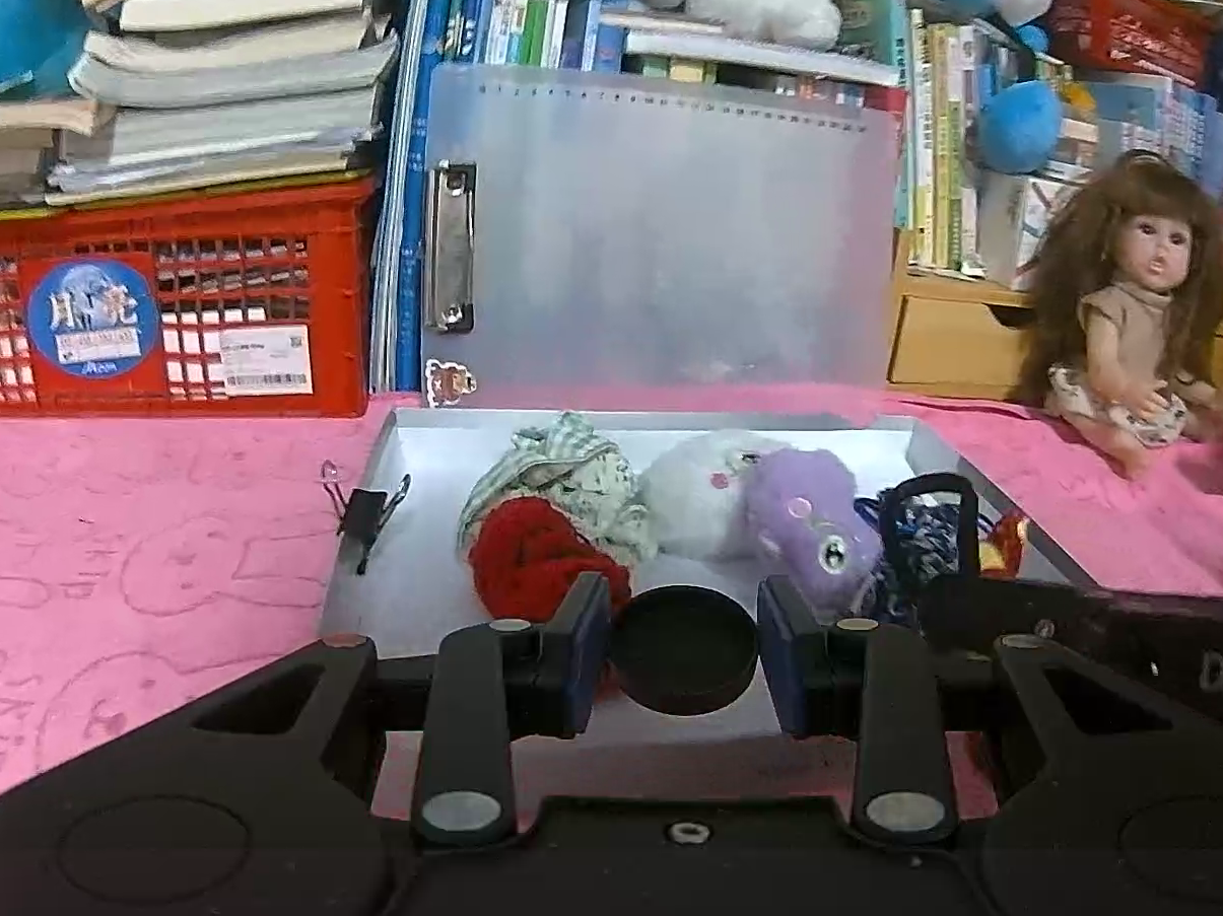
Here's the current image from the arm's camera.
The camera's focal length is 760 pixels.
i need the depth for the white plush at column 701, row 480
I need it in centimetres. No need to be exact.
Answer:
Approximately 33 centimetres.
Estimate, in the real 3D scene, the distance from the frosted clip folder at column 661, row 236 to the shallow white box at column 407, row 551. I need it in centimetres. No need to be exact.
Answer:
Approximately 26 centimetres.
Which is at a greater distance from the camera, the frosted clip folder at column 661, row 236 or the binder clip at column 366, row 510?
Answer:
The frosted clip folder.
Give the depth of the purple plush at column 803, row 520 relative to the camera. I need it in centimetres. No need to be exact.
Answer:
Approximately 29 centimetres.
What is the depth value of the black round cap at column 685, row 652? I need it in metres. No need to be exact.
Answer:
Approximately 0.13 metres.
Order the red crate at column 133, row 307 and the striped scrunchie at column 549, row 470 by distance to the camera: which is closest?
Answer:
The striped scrunchie.
